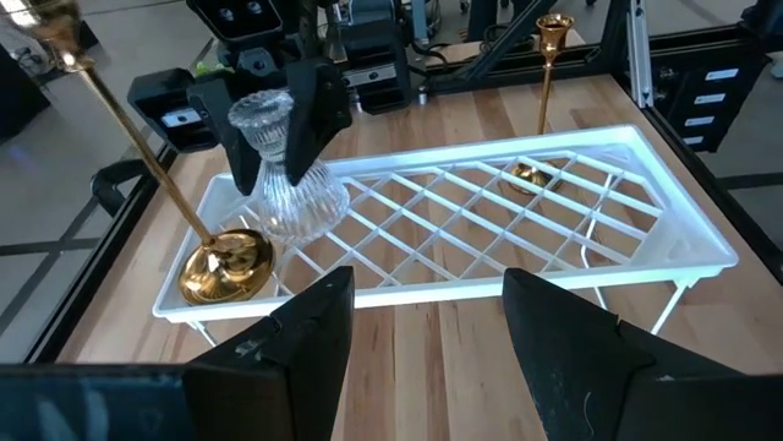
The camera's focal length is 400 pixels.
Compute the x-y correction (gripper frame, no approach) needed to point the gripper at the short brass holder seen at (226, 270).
The gripper should go 12.2cm to the left and 6.3cm down.
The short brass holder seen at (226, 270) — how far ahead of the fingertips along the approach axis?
Approx. 14.0cm.
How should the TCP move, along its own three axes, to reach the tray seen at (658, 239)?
In the end effector's own frame, reaching the tray seen at (658, 239) takes a move of 16.3cm to the right, 4.2cm down and 14.3cm forward.
